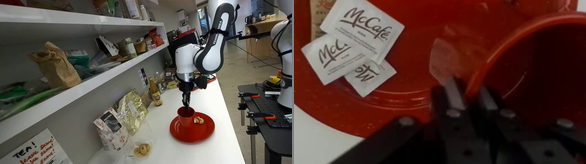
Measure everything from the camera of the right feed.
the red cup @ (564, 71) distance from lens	0.210 metres
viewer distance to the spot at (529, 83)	0.236 metres
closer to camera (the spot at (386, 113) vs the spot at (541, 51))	the spot at (541, 51)
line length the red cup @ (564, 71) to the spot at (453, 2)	0.123 metres
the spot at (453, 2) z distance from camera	0.294 metres
